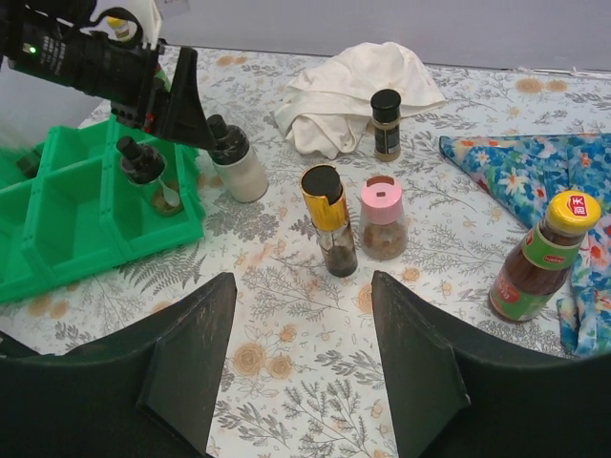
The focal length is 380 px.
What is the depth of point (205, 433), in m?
0.108
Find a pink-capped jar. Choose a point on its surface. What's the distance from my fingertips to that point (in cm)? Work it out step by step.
Where the fingertips would meet: pixel (302, 281), depth ≈ 14.9 cm
Pink-capped jar: pixel (383, 229), depth ≈ 44.2 cm
Forward = object depth - fingertip depth = 44.2 - 14.9 = 29.3 cm
Right of the fingertips ≈ 9.3 cm
Down from the fingertips ≈ -2.4 cm
Straight-line distance = √(forward² + right² + down²) = √(29.3² + 9.3² + (-2.4)²) = 30.8 cm
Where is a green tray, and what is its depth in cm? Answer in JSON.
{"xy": [77, 221], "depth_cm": 63.9}
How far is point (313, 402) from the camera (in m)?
0.416
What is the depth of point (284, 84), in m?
0.741
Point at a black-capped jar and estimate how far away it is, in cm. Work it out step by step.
Position in the image: (387, 99)
Opposite edges: (373, 125), (399, 125)
Size in the image = 399 - 373 = 26 px
True size ≈ 3.6 cm
Distance from the camera = focal length × true size / size in the image = 380 × 3.6 / 26 = 52.6 cm
